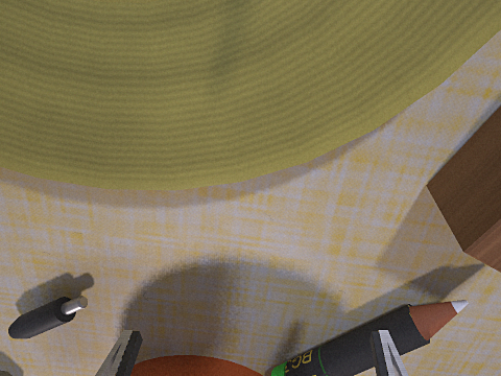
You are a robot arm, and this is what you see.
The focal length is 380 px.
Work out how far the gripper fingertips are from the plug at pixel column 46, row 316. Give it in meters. 0.111 meters from the fingertips.
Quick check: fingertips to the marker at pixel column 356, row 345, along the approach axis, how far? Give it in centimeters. 3.4 centimeters.
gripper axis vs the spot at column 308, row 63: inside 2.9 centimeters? No
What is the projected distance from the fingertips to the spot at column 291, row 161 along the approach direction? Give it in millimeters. Looks like 34 millimeters.
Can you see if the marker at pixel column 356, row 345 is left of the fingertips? No
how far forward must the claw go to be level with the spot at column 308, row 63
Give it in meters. The spot at column 308, row 63 is 0.041 meters ahead.
